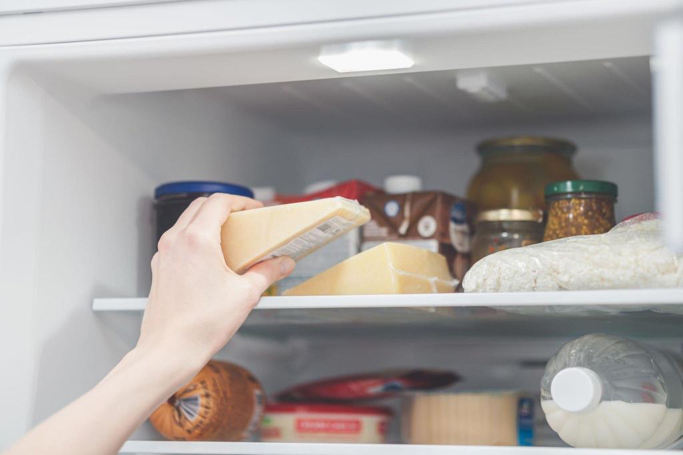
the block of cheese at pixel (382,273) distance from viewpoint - 1.07 meters
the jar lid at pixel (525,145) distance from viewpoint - 1.24 meters
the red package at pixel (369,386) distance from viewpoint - 1.32 meters
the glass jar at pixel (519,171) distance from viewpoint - 1.24 meters
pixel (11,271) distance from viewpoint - 1.04 meters
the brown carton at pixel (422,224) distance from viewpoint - 1.19 meters
